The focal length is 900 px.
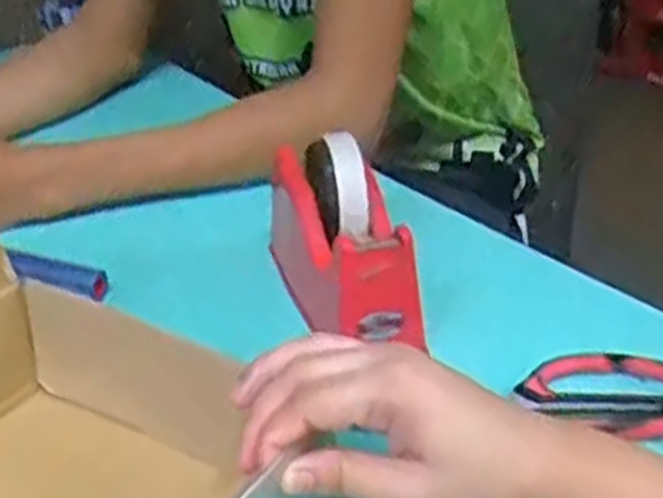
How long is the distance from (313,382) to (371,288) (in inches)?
5.65

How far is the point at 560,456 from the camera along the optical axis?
0.36 meters

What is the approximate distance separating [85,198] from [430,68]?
0.36m

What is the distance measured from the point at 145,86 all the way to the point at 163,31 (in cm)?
7.0

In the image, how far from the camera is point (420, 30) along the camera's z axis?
0.86 m

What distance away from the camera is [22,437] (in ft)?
1.58

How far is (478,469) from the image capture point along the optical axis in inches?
14.33

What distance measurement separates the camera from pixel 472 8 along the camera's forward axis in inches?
33.99

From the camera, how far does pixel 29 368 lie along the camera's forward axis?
1.659 feet

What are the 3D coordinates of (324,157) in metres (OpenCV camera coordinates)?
(-0.004, -0.057, 0.555)

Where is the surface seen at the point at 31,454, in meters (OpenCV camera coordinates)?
(-0.157, 0.107, 0.473)

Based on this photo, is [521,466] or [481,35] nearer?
[521,466]

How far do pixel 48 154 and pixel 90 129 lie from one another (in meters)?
0.30

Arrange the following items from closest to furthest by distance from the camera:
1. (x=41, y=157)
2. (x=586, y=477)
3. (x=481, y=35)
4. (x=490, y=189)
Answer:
(x=586, y=477)
(x=41, y=157)
(x=481, y=35)
(x=490, y=189)

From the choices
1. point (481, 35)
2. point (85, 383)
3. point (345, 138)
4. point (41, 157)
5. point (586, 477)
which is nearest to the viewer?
point (586, 477)

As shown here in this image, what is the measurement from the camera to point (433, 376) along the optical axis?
0.37 m

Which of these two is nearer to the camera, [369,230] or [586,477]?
[586,477]

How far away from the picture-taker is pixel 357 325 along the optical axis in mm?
519

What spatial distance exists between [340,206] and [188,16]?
0.49 meters

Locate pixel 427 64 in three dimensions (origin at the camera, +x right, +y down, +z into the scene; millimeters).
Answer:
(95, -181, 879)

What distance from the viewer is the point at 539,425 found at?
0.38 metres

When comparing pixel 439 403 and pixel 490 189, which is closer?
pixel 439 403

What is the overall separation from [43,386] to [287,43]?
0.48 meters
